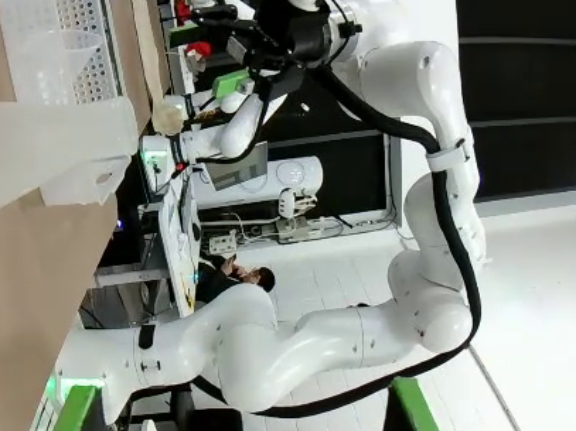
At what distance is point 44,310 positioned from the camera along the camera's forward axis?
527 mm

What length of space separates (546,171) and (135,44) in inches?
194.07

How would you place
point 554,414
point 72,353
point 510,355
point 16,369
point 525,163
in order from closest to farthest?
point 16,369 < point 72,353 < point 554,414 < point 510,355 < point 525,163

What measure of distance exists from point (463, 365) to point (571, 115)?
3.314m

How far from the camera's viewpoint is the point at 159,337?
82.2cm

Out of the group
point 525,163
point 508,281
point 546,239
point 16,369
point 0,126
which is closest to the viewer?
point 0,126

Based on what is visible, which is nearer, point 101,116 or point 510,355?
point 101,116

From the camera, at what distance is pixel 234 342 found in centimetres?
80.2

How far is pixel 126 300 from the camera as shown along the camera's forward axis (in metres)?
3.798

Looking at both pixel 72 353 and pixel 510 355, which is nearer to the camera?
pixel 72 353

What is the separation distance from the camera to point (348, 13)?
590 millimetres

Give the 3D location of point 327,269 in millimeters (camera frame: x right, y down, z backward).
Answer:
(374, 500, -4772)

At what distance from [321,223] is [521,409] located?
2850 mm

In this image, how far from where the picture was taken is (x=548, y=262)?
4.501 metres

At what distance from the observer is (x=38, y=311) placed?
0.512m

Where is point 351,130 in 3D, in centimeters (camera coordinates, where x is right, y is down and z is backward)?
(63.9, -84.9, -504.9)

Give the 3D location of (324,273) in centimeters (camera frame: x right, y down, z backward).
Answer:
(34.3, 53.3, -471.0)

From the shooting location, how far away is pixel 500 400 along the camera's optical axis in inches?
118.90

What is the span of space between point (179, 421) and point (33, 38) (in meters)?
2.733

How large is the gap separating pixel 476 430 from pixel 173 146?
2519 mm

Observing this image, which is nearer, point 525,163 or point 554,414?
point 554,414

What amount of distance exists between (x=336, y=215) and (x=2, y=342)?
199.41 inches

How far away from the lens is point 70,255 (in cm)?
63.8
